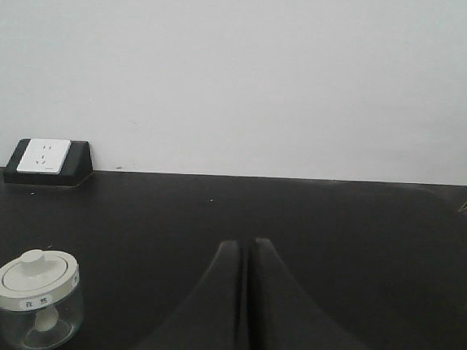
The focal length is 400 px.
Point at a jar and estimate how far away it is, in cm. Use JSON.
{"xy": [37, 299], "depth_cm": 38.7}
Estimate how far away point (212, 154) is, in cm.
87.4
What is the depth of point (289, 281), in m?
0.09
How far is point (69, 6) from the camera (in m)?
0.77
